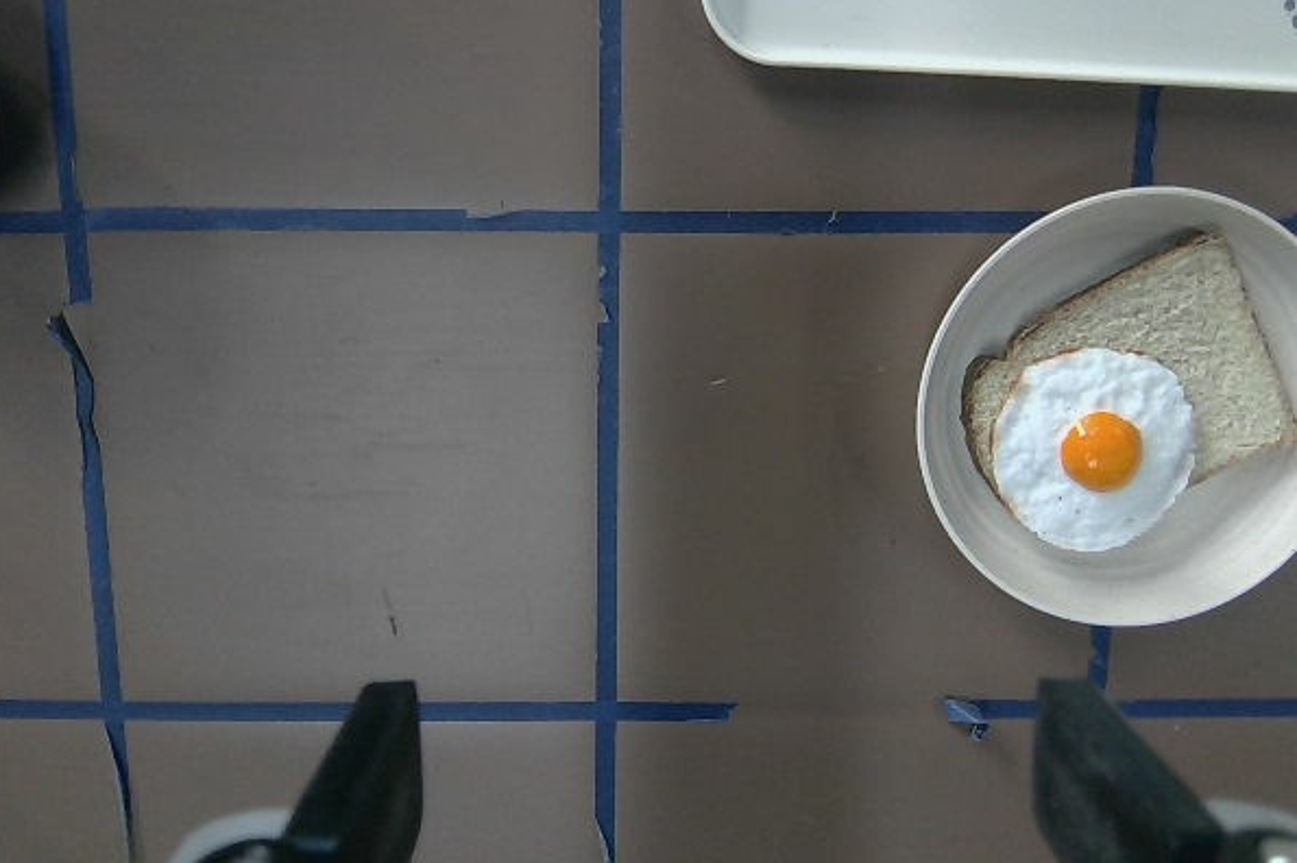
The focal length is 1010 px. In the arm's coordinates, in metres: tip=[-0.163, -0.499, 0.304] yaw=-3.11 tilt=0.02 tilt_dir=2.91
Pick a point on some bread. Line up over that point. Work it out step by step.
Bread: pixel (1173, 308)
Where the gripper would land: (659, 389)
Error right in the image ≈ 0.226 m
Error up in the image ≈ 0.034 m
Image right, in the arm's axes = (cos(yaw), sin(yaw)) = (cos(-3.11), sin(-3.11)) = (-1.000, -0.032)
Image up, in the arm's axes = (-sin(yaw), cos(yaw)) = (0.032, -1.000)
Move = error right · image right + error up · image up = 0.226 · (-1.000, -0.032) + 0.034 · (0.032, -1.000) = (-0.225, -0.041) m
Target = tip + move = (-0.163, -0.499) + (-0.225, -0.041) = (-0.388, -0.540) m
Distance to move = √((-0.225)² + (-0.041)²) = 0.229 m
Lined up before the move (within 0.02 m)? 0.229 ≥ 0.02, so no
